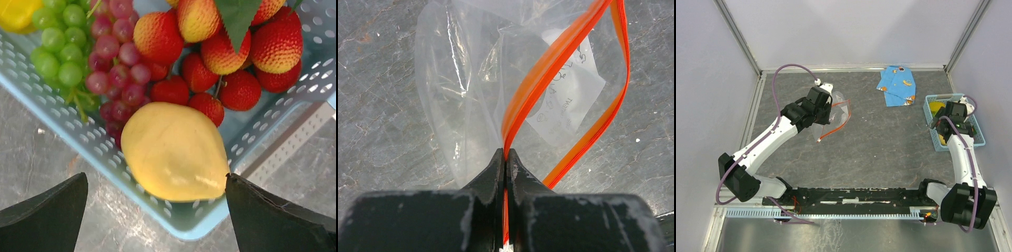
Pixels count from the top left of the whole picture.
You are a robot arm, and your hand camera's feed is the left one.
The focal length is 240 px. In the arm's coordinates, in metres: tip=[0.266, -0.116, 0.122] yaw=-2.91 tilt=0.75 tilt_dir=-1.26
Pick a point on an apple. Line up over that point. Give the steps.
Apple: pixel (174, 151)
Going straight down, the gripper lands at: (157, 168)
Offset right in the image ≈ 0.011 m
Offset up in the image ≈ 0.013 m
Image right, in the arm's axes = (cos(yaw), sin(yaw)) = (cos(-2.91), sin(-2.91)) = (-0.973, -0.230)
Image up, in the arm's axes = (-sin(yaw), cos(yaw)) = (0.230, -0.973)
Move = offset right · image right + offset up · image up = 0.011 · (-0.973, -0.230) + 0.013 · (0.230, -0.973) = (-0.008, -0.015) m
Goal = tip + move = (0.266, -0.116) + (-0.008, -0.015) = (0.258, -0.131) m
Length of the move = √((-0.008)² + (-0.015)²) = 0.017 m
Lined up before the move (within 0.02 m)? 0.017 < 0.02, so yes
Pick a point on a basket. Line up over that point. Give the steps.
Basket: pixel (15, 60)
Going straight down, the gripper lands at: (157, 168)
Offset right in the image ≈ -0.126 m
Offset up in the image ≈ 0.083 m
Image right, in the arm's axes = (cos(yaw), sin(yaw)) = (cos(-2.91), sin(-2.91)) = (-0.973, -0.230)
Image up, in the arm's axes = (-sin(yaw), cos(yaw)) = (0.230, -0.973)
Move = offset right · image right + offset up · image up = -0.126 · (-0.973, -0.230) + 0.083 · (0.230, -0.973) = (0.142, -0.052) m
Goal = tip + move = (0.266, -0.116) + (0.142, -0.052) = (0.408, -0.168) m
Length of the move = √(0.142² + (-0.052)²) = 0.151 m
Lined up before the move (within 0.02 m)? 0.151 ≥ 0.02, so no
